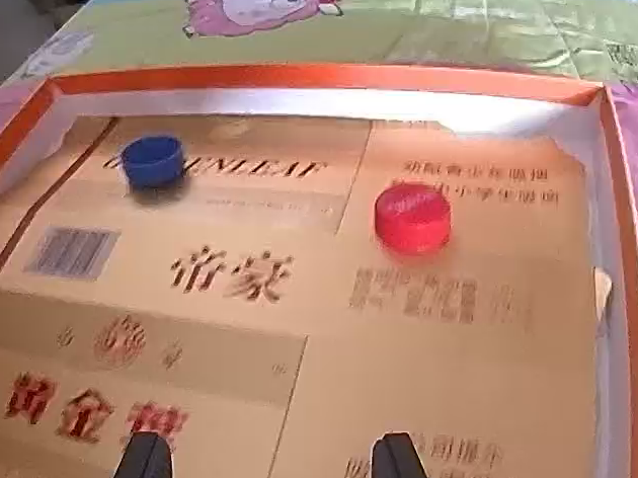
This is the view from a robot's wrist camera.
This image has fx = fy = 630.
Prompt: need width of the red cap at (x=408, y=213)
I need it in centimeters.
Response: 2.9 centimeters

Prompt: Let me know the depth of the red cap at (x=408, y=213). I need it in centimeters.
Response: 23.5 centimeters

